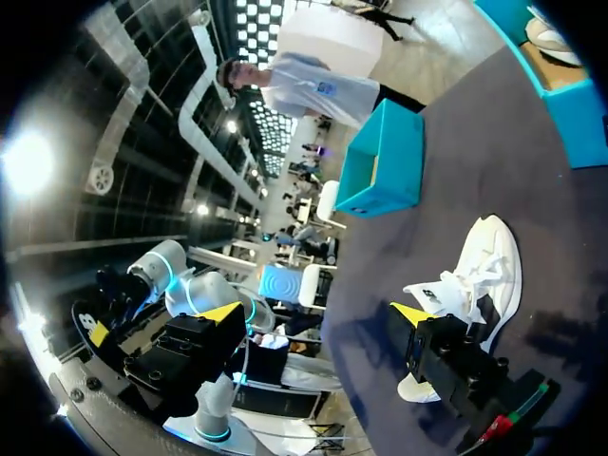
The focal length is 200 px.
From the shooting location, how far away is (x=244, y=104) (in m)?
5.619

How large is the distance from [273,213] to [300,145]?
2.522 m

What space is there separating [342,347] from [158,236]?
5597mm

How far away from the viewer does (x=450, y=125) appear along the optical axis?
0.359 m

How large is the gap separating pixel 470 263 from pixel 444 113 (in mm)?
431

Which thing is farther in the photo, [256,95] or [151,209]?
[256,95]

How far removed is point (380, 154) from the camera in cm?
44.8

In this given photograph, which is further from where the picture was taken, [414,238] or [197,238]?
[197,238]

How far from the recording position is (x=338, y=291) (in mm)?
912

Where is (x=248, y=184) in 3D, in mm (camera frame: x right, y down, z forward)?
(-2511, -1779, 6867)

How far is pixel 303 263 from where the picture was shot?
14.563ft

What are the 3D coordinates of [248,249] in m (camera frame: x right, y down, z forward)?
(-2.338, 0.543, 6.519)

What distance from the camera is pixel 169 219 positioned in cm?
448.6

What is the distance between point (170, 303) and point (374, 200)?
0.615 meters

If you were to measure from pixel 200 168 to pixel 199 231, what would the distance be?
7.069 ft

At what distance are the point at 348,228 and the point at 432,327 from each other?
37.44 inches

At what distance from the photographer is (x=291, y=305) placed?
408.2cm

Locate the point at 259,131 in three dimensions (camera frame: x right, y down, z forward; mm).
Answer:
(-2071, -3683, 6358)

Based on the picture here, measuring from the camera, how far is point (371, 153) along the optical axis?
0.813 metres

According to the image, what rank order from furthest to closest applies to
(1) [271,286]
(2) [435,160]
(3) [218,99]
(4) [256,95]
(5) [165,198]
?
(4) [256,95], (3) [218,99], (5) [165,198], (1) [271,286], (2) [435,160]

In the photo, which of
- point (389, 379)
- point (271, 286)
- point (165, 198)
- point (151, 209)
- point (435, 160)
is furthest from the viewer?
point (165, 198)

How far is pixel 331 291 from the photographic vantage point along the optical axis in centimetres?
104.0

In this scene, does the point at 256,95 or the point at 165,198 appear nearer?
the point at 165,198
